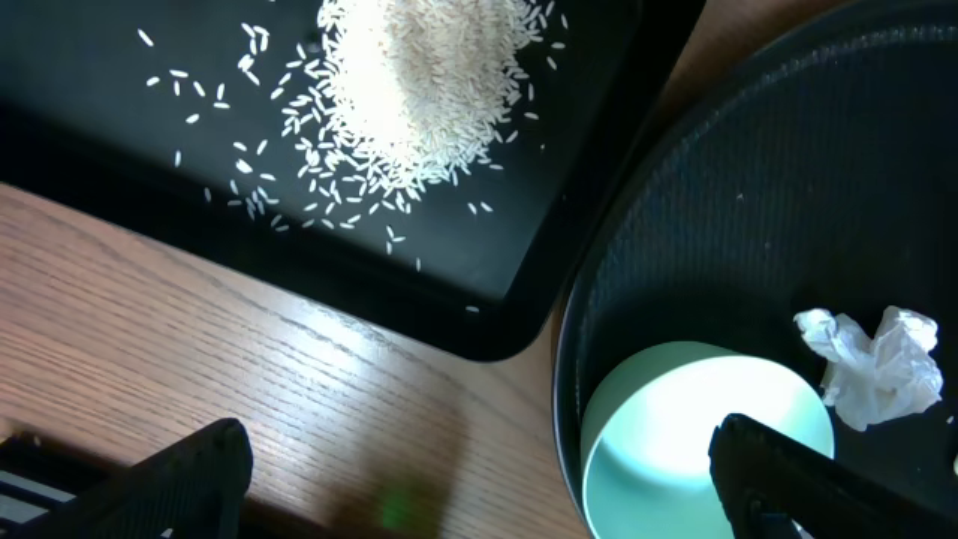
In a left-to-right mirrored copy of this picture, which half holds the part of the mint-green bowl near column 663, row 399: left or right?
left
Which side of the frame should the arm head for if it wants to avoid the shallow black tray near column 95, row 129: right or left?
right
Splitting the image down the middle, would the left piece hold more or less of the mint-green bowl near column 663, row 399 than the right piece?
less
